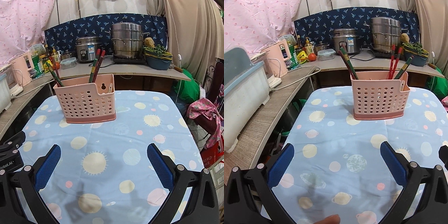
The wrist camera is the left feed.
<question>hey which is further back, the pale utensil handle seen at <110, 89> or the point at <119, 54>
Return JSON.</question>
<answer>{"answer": "point at <119, 54>"}</answer>
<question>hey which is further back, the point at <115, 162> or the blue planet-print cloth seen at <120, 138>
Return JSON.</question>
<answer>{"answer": "blue planet-print cloth seen at <120, 138>"}</answer>
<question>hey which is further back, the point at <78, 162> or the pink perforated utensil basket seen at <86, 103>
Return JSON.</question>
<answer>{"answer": "pink perforated utensil basket seen at <86, 103>"}</answer>
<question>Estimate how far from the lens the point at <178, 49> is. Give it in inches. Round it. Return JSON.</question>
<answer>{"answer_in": 32}</answer>
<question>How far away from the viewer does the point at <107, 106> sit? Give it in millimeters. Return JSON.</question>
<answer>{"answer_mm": 336}</answer>
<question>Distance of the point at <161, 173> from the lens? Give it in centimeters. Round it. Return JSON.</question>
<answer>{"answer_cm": 7}</answer>
